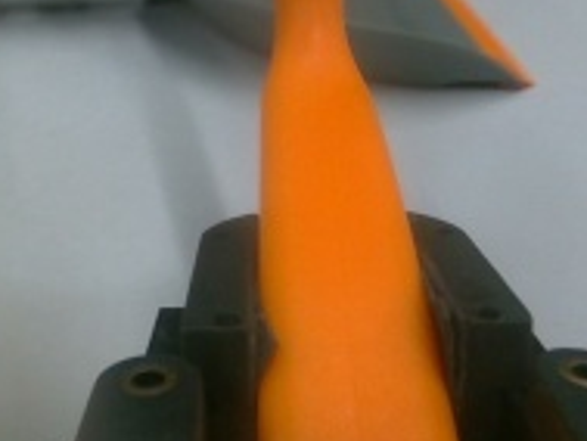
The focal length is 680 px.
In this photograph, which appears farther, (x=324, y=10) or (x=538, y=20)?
(x=538, y=20)

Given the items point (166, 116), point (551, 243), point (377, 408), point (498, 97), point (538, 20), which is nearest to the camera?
point (377, 408)

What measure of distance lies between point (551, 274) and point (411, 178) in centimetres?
5.6

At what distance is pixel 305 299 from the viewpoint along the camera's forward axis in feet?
0.28

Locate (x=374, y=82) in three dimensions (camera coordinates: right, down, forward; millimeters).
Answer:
(32, -55, 272)

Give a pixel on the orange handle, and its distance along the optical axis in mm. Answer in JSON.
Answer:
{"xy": [340, 327], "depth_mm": 81}

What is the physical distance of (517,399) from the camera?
7.5 cm

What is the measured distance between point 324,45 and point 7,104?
0.582ft

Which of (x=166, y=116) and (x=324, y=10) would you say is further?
(x=166, y=116)

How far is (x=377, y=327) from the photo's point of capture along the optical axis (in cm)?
8.2

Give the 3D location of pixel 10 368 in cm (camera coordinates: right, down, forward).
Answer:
(-7.0, 3.6, 16.3)

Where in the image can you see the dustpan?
[402,26]

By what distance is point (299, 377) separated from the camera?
0.254ft

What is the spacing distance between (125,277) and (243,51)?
0.448 feet

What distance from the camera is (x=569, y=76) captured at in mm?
289

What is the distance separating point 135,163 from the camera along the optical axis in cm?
22.7

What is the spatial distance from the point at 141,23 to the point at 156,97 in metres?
0.06

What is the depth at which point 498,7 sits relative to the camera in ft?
1.10

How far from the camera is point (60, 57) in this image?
277 mm
